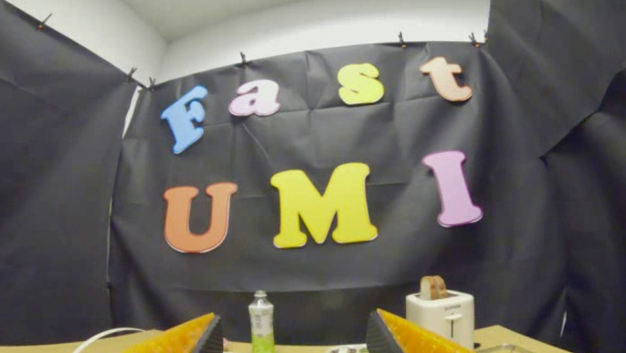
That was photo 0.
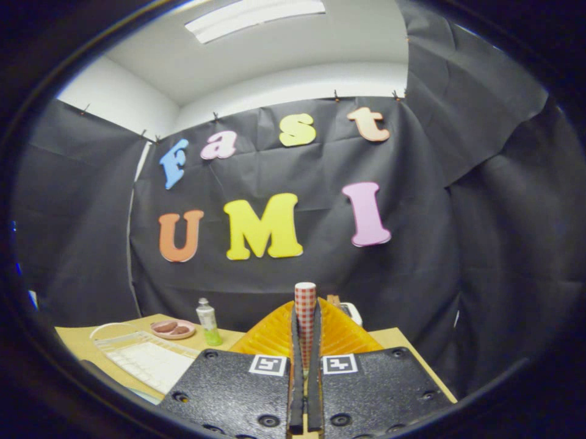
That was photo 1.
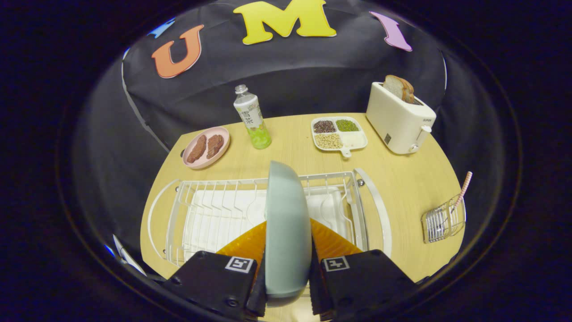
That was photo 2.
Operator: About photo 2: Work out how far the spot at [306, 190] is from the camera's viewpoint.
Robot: ~11.9 inches
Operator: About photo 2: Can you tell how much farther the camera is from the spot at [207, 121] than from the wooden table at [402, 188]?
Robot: ~12.3 inches
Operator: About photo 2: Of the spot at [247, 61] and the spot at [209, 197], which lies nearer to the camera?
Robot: the spot at [209, 197]
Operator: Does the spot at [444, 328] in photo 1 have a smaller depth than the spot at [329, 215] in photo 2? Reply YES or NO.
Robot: NO
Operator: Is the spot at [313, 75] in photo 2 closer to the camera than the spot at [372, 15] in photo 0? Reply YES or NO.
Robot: YES
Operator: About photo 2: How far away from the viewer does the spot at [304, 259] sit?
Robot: ~2.9 inches
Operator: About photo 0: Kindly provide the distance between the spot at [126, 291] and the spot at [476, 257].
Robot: ~50.4 inches
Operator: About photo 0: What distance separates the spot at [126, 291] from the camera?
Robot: ~34.1 inches
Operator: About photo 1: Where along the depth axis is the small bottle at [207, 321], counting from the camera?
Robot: ~20.7 inches
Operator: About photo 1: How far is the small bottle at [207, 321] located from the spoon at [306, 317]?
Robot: ~23.0 inches
